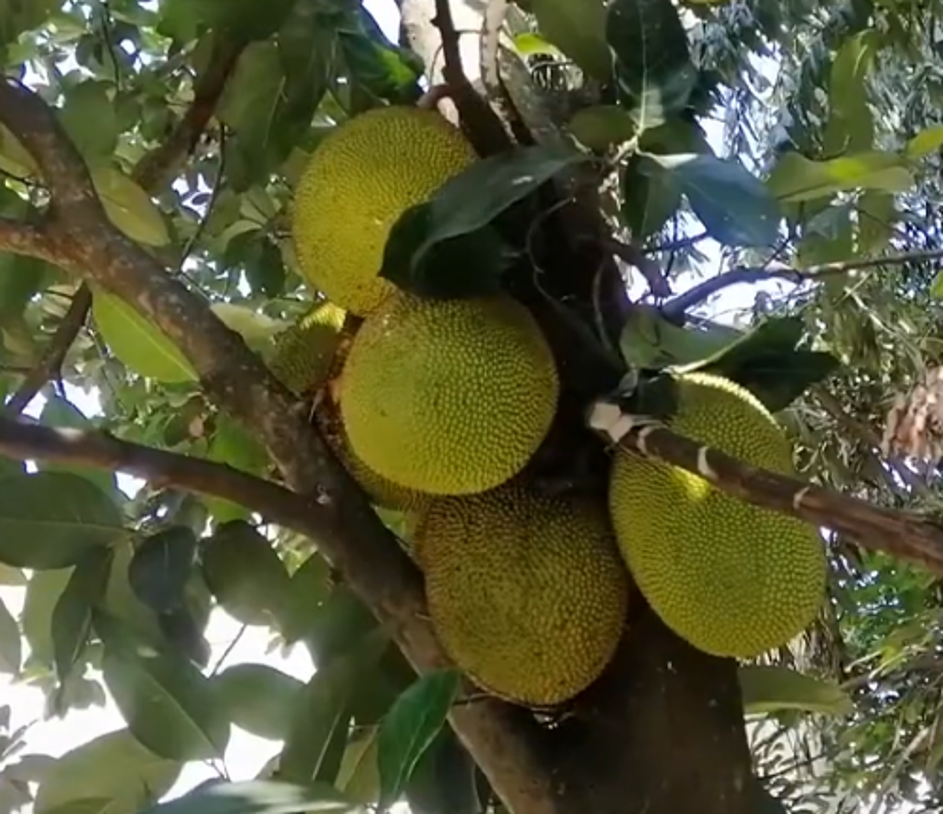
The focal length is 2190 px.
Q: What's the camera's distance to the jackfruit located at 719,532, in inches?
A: I'd say 96.7 in.
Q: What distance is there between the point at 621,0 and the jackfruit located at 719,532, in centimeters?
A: My estimate is 62.1 cm.
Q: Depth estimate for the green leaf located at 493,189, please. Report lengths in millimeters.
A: Somewhere near 2334 mm.
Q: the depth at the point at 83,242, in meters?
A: Roughly 2.553 m from the viewpoint.
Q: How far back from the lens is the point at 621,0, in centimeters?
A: 252.0 cm, roughly.
